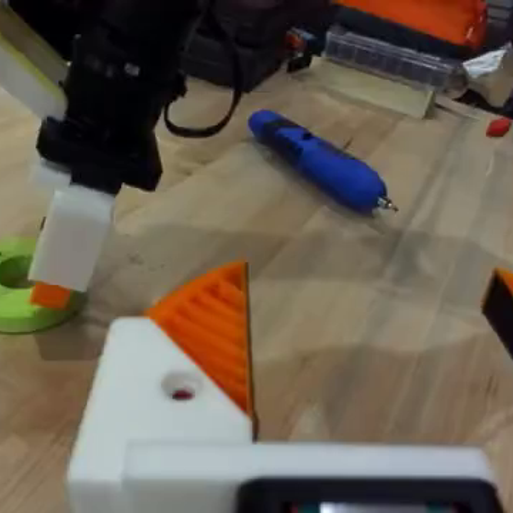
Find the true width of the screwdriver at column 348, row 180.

I'd say 4.1 centimeters.

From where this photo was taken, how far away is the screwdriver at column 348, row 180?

53.8 centimeters.

